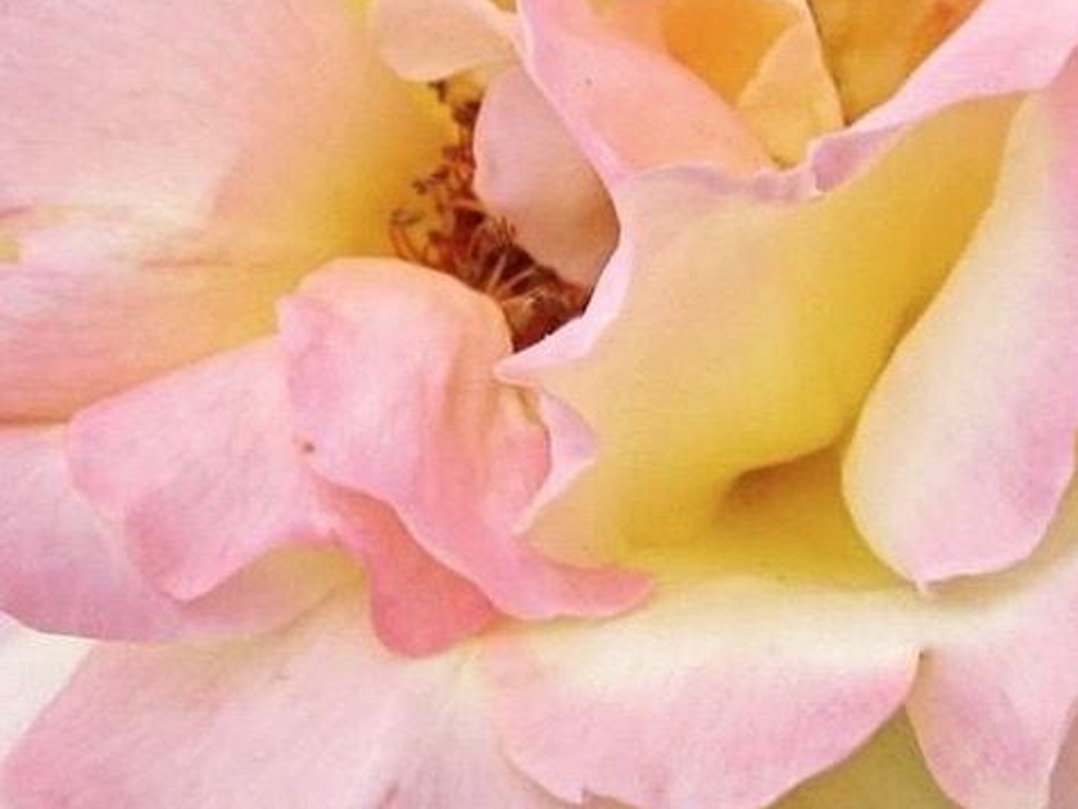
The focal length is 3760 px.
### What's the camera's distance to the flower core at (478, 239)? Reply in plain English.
The distance between the lens and the flower core at (478, 239) is 233 mm.

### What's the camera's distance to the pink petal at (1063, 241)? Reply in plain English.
The distance between the lens and the pink petal at (1063, 241) is 195 mm.

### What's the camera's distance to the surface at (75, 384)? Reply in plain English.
The distance between the lens and the surface at (75, 384) is 216 mm.

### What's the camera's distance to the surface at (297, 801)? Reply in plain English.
The distance between the lens and the surface at (297, 801) is 209 mm.

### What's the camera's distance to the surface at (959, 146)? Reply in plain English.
The distance between the lens and the surface at (959, 146) is 205 mm.

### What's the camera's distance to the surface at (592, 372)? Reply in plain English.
The distance between the lens and the surface at (592, 372) is 205 mm.

